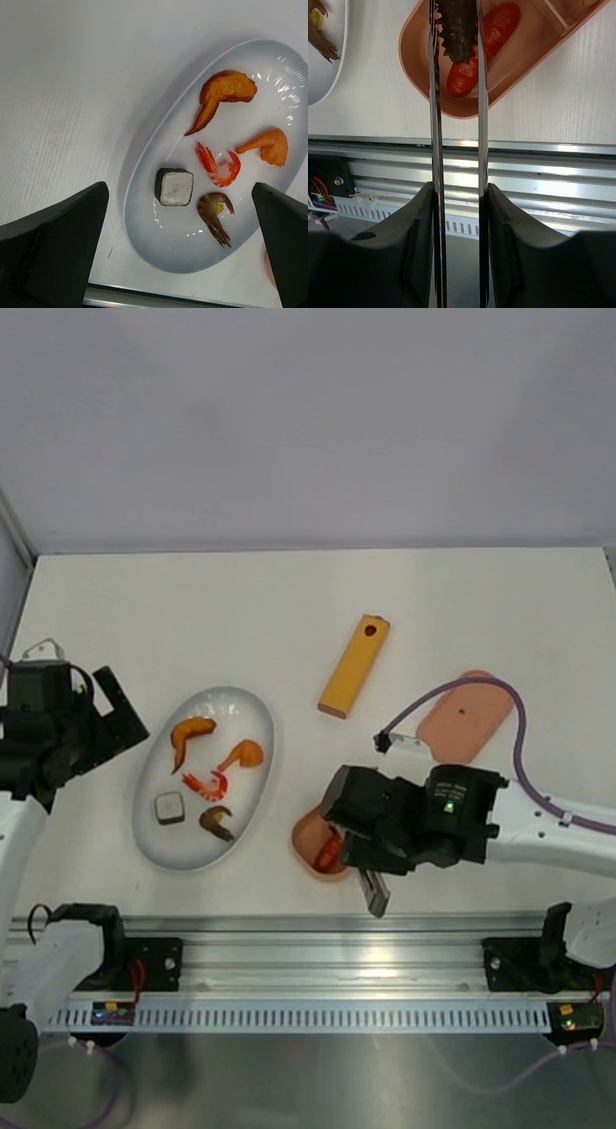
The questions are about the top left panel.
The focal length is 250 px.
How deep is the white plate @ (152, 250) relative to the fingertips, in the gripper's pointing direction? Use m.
0.026 m
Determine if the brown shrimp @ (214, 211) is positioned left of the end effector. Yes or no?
No
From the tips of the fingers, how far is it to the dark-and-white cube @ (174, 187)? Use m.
0.142 m
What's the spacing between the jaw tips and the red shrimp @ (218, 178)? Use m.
0.181 m
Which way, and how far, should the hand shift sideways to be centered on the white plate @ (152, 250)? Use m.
Left 0.038 m
